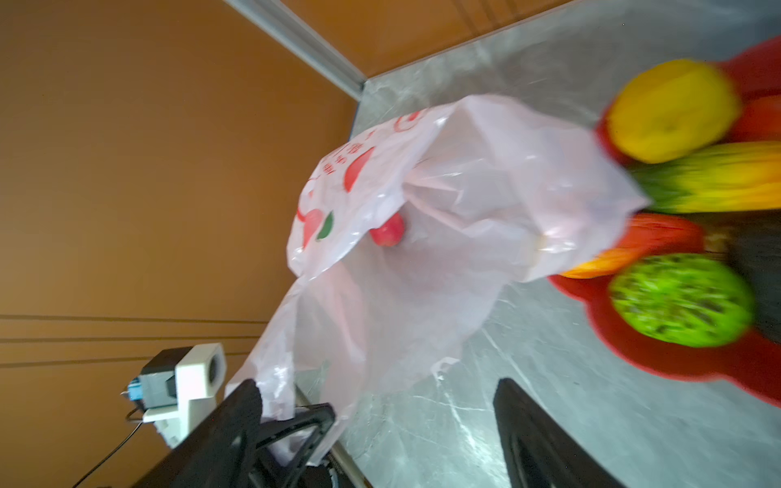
I need to line up with the yellow lemon. How far sideways? Answer: 8.9 in to the right.
How much does the wrist need to advance for the fingertips to be even with the yellow lemon? Answer: 6.3 in.
